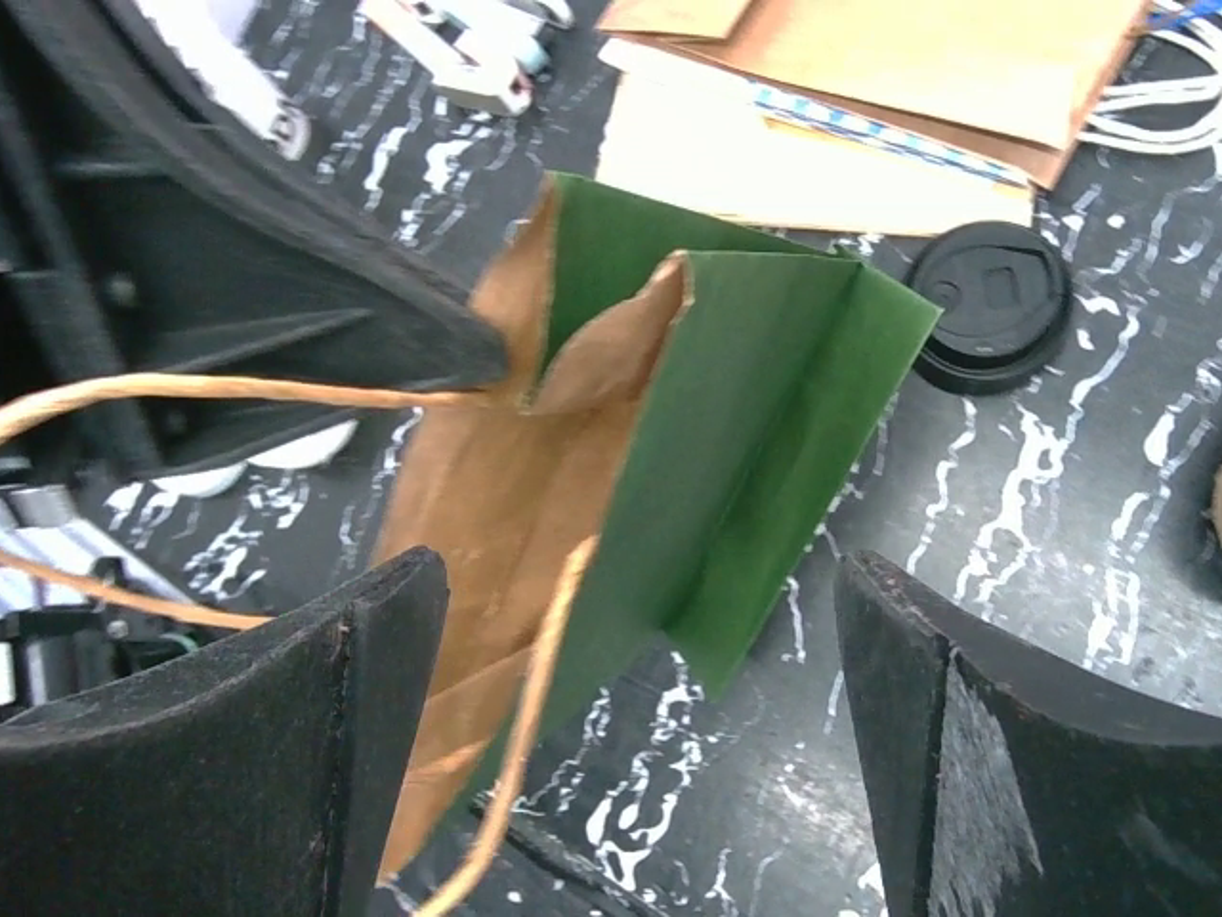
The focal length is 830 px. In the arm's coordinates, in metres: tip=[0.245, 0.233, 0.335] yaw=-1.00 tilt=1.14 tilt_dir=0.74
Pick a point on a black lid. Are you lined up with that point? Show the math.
Black lid: at (988, 272)
Going straight down, the gripper lands at: (863, 632)
Offset right in the image ≈ 0.079 m
Offset up in the image ≈ 0.177 m
Image right, in the arm's axes = (cos(yaw), sin(yaw)) = (cos(-1.00), sin(-1.00)) = (0.540, -0.841)
Image up, in the arm's axes = (-sin(yaw), cos(yaw)) = (0.841, 0.540)
Move = offset right × image right + offset up × image up = 0.079 × (0.540, -0.841) + 0.177 × (0.841, 0.540) = (0.192, 0.029) m
Target = tip + move = (0.245, 0.233) + (0.192, 0.029) = (0.437, 0.262) m
Distance to move = √(0.192² + 0.029²) = 0.194 m
Lined up (within 0.02 m)? 0.194 ≥ 0.02, so no
